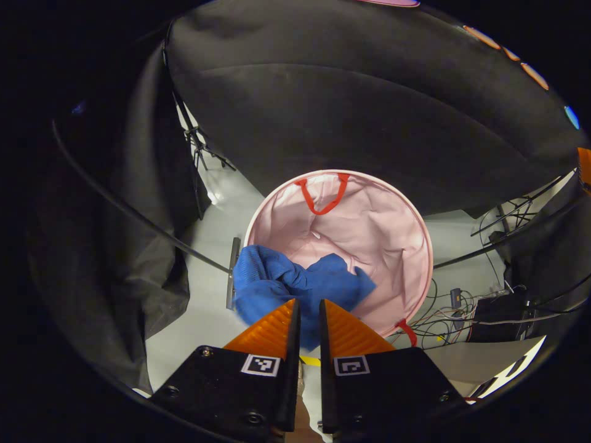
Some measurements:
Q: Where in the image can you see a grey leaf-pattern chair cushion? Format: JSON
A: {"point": null}
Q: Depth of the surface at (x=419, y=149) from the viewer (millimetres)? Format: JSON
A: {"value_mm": 415}
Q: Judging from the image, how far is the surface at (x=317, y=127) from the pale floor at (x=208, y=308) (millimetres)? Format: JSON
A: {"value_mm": 732}
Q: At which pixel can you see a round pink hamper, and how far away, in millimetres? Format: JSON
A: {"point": [404, 240], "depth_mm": 354}
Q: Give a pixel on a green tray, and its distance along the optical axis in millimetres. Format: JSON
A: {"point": null, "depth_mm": null}
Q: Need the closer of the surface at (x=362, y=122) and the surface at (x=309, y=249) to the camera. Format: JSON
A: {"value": "surface at (x=362, y=122)"}
